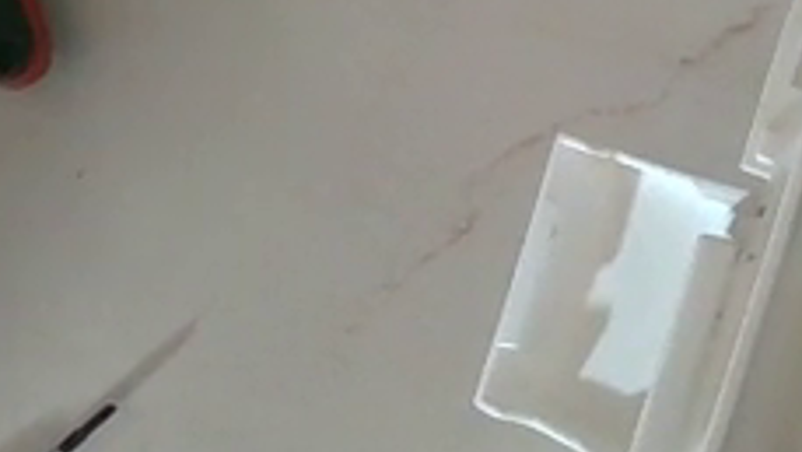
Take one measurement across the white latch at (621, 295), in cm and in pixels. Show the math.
Real size ≈ 4.7 cm
Edges: (574, 447), (661, 169)
Apparent size = sqrt((661 - 574)^2 + (447 - 169)^2) = 291 px
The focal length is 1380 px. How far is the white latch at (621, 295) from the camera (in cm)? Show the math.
Depth = focal length * real size / apparent size = 1380 * 4.7 / 291 = 22.3 cm
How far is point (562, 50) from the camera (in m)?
0.258
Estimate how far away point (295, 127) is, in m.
0.275
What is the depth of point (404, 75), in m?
0.268
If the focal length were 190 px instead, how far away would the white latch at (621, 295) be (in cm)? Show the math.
Depth = focal length * real size / apparent size = 190 * 4.7 / 291 = 3.1 cm
